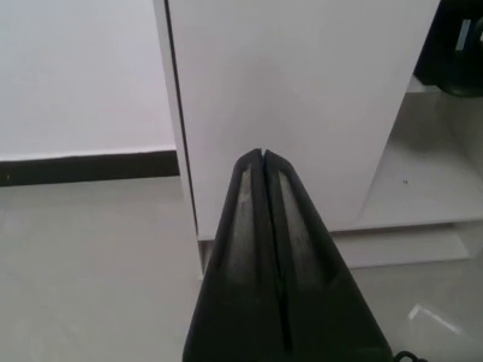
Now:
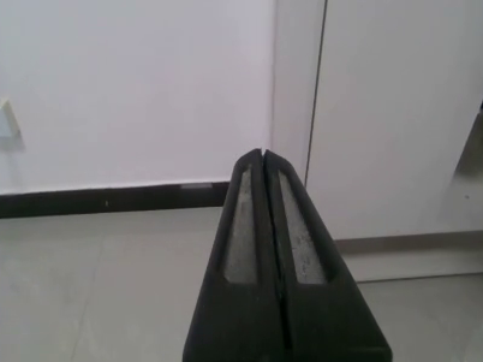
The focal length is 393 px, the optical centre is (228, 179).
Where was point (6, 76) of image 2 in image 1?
out of view
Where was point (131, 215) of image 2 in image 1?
[35, 191]
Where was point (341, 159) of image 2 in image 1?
[227, 155]
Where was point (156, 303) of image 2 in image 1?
[49, 298]
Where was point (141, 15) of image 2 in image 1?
out of view
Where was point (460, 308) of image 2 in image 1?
[387, 304]
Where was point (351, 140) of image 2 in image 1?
[235, 133]
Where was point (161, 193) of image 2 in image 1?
[64, 167]
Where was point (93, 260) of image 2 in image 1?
out of view
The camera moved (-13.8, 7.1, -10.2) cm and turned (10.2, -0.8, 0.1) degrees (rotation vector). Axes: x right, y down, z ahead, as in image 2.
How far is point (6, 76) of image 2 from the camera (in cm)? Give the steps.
Match in image 1: out of view, so can't triangulate
Depth by eye ≈ 62.2 cm
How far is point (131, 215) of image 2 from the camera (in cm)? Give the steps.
Match in image 1: (35, 191)
Lens distortion: small
Without the rotation = (35, 191) rotated by (-10.2, 0.8, -0.1) degrees = (38, 262)
Disparity in x = 38 − 131 = -93 px
Pixels from centre = 38 − 228 = -190 px
Depth = (focal length × move right − pixels from centre × move ahead) / disparity = (393 × (-13.8) − (-190) × (-10.2)) / (-93) = (-5423.4 − 1938) / (-93) = -7361.4 / (-93) = 79.2 cm
